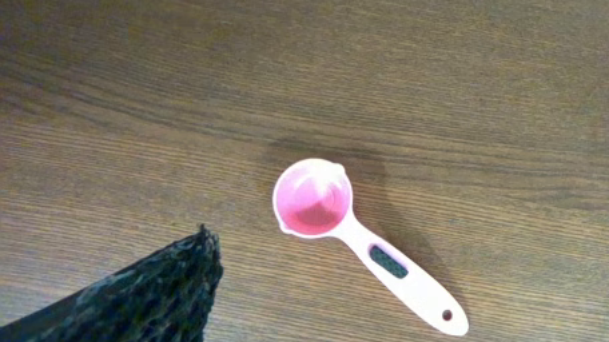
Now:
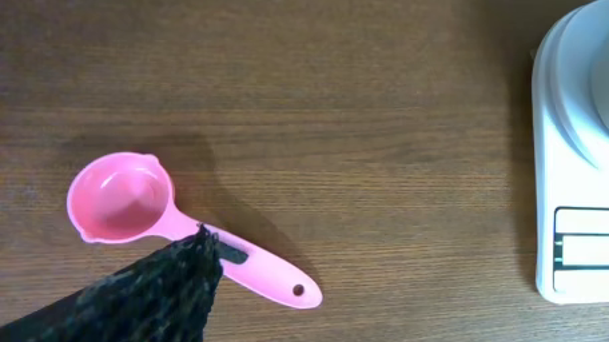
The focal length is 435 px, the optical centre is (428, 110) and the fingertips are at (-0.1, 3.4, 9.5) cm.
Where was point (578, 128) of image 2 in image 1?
out of view
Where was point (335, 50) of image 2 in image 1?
[505, 86]
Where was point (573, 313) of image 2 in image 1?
out of view
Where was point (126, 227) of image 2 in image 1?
[312, 225]
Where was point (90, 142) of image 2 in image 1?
[290, 144]
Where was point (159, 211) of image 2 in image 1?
[338, 216]
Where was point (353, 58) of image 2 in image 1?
[520, 95]
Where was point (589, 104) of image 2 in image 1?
out of view
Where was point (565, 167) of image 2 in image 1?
out of view
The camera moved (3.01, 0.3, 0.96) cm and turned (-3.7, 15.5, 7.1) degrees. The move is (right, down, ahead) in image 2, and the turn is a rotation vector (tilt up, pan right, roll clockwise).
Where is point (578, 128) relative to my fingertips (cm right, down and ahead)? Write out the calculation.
In image 1: out of view, so can't triangulate
Estimated depth: about 29.2 cm
Right of the camera: about 10.2 cm
Down from the camera: about 1.3 cm
From the fingertips = (right, down, depth) - fingertips = (10.2, 1.3, 29.2) - (-0.1, 3.4, 9.5) = (10.3, -2.1, 19.7) cm
Would the fingertips close on that exact spot? no
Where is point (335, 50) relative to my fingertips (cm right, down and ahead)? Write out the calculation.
In image 1: (505, 86)
Lens distortion: small
Without the rotation = (505, 86) rotated by (3.7, -15.5, -7.1) degrees = (381, 56)
Disparity in x = 381 - 335 = 46 px
Pixels from centre = 381 - 428 = -47 px
Depth = (focal length * move right - pixels from centre * move ahead) / disparity = (435 * 3.01 - (-47) * 0.96) / 46 = (1309.35 - (-45.12)) / 46 = 1354.47 / 46 = 29.4 cm
Right of the camera = (x - centre x) * depth / focal length = (335 - 428) * 29.4 / 435 = -6.3 cm
Down from the camera = (y - centre y) * depth / focal length = (50 - 110) * 29.4 / 435 = -4.1 cm
From the fingertips = (right, down, depth) - fingertips = (-6.3, -4.1, 29.4) - (-0.1, 3.4, 9.5) = (-6.2, -7.5, 19.9) cm
Would the fingertips close on that exact spot? no
